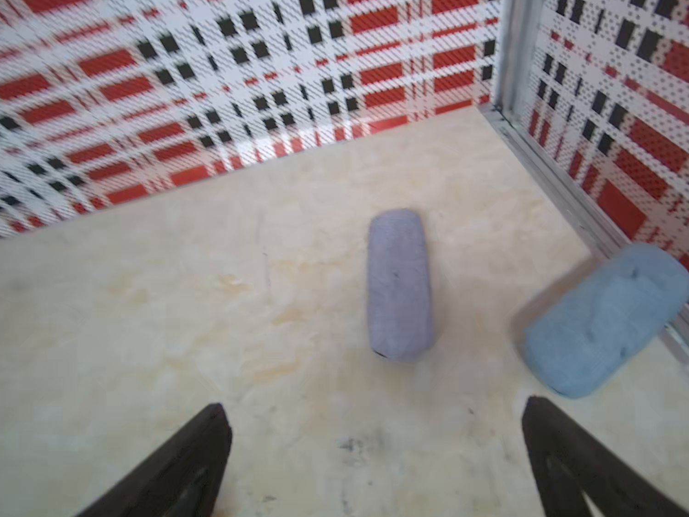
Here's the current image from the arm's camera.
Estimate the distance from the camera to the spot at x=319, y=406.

281 mm

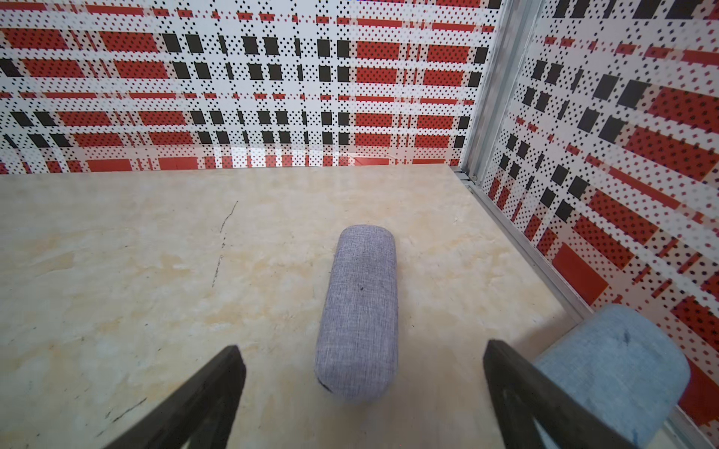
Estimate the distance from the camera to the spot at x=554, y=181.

348 mm

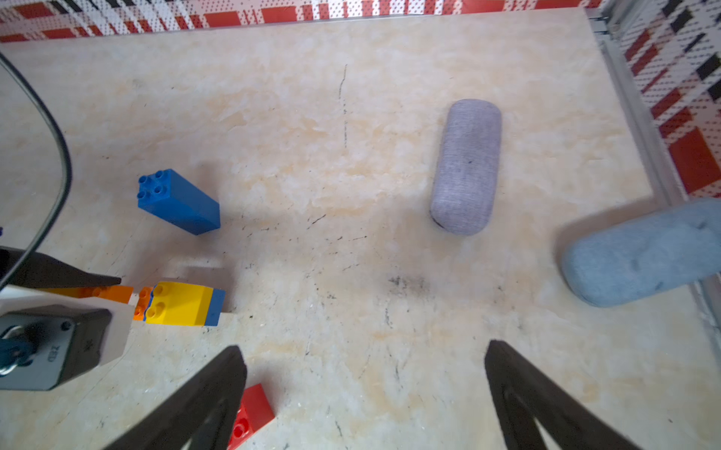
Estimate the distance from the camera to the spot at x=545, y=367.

229 mm

